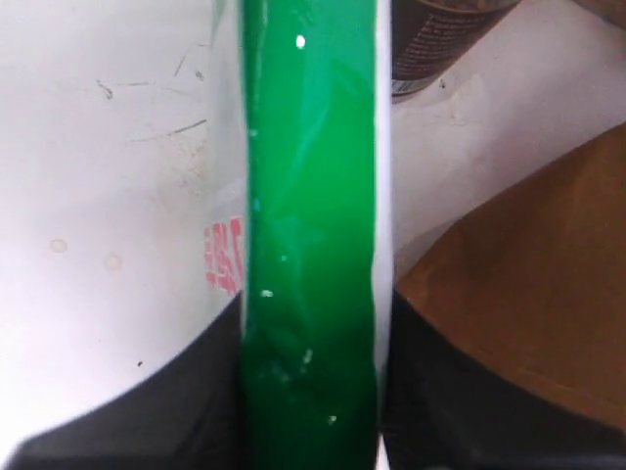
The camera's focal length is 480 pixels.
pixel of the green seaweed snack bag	<310, 196>
